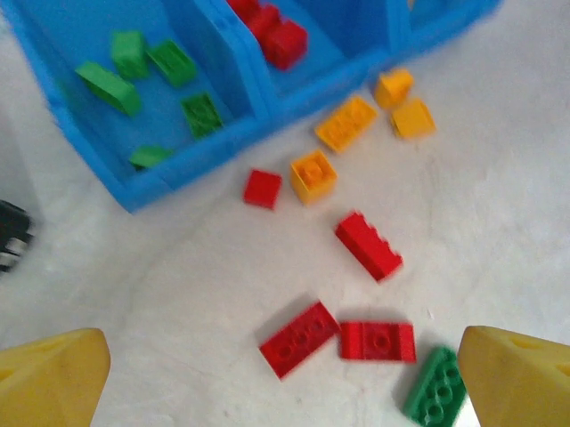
Input: Do you know how wide the red lego at (313,326) is? Round it.
Output: about 0.03 m
Input: Sanity check: how long is the red lego at (313,326) really? Round it.
Output: about 0.06 m
Input: Which is more close to camera, the red lego at (313,326) or the green brick at (202,117)?
Output: the red lego
Input: What depth does the camera see the green lego at (436,398) at? Round it.
Output: about 0.27 m
